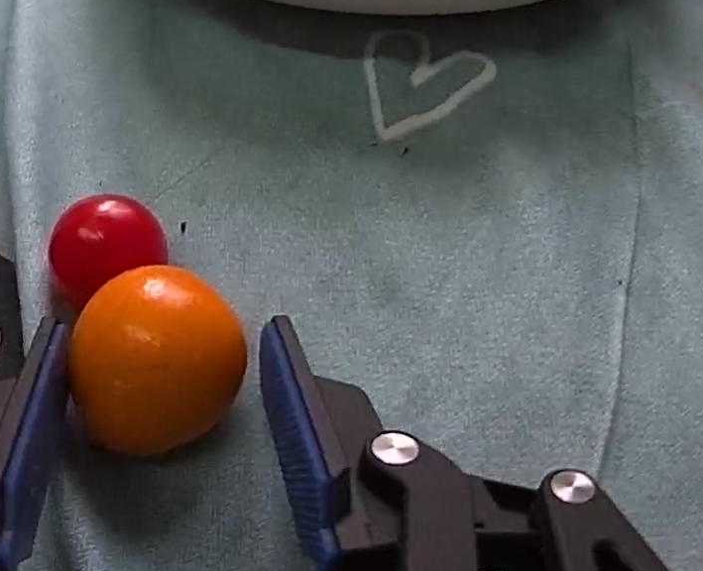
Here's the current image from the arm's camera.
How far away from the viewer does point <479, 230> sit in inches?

5.9

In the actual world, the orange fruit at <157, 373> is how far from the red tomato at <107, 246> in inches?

1.4

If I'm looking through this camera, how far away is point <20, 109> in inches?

6.5

